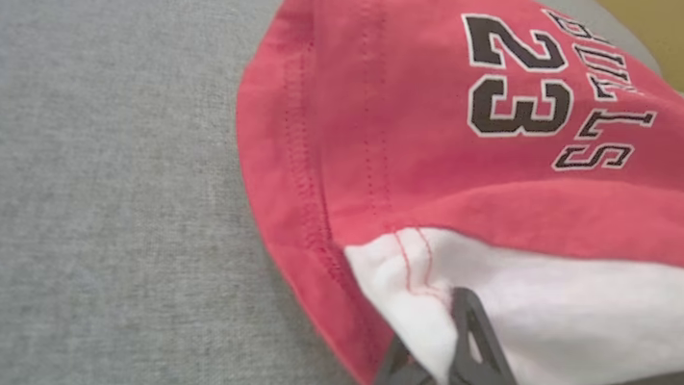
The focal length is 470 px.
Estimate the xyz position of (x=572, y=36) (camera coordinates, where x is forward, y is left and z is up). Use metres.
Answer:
(0.150, -0.074, 0.052)

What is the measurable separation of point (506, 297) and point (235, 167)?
94 millimetres

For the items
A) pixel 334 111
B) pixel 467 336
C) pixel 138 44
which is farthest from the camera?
pixel 138 44

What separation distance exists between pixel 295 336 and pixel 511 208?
0.063 m

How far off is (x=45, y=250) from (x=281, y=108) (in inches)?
2.62

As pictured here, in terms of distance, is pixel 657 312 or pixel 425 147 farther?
pixel 425 147

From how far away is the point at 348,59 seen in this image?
13.2cm

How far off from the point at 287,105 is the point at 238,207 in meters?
0.032

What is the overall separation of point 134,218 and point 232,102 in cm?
6.8

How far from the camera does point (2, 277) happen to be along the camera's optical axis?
11.5cm

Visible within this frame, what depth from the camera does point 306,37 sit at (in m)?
0.146

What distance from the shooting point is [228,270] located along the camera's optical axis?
0.416ft

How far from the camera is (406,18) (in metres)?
0.134

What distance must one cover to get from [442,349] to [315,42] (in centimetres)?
9.7

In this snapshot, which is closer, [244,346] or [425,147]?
[244,346]

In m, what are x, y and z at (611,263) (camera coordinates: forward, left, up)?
(0.112, -0.070, -0.018)

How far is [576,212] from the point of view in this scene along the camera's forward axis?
119mm

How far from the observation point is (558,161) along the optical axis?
0.459 feet

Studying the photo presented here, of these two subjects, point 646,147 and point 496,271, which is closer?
point 496,271

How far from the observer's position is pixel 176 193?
145 millimetres

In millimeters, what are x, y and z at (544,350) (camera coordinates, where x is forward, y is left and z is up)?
(103, -48, -38)

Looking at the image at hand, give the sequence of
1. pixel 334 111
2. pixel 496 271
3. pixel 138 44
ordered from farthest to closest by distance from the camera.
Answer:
pixel 138 44 → pixel 334 111 → pixel 496 271

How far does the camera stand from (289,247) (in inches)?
4.86
